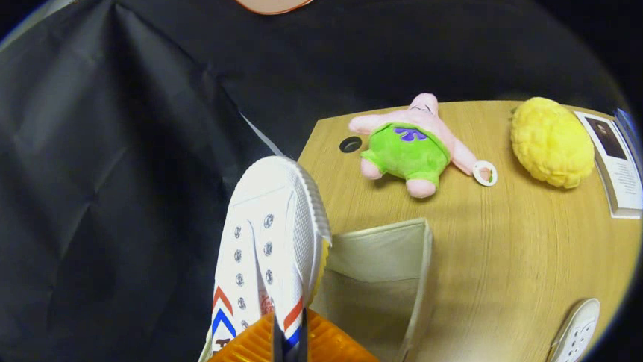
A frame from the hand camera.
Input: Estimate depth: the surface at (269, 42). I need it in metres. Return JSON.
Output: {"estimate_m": 0.691}
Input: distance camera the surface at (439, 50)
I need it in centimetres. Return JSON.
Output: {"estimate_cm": 50.2}
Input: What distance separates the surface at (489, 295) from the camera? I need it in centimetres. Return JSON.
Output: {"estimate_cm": 24.2}
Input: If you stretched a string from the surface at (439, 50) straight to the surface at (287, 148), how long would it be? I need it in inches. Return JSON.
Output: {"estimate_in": 33.1}
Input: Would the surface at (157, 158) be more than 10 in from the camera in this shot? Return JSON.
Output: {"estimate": true}
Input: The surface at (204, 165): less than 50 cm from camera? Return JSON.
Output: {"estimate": false}
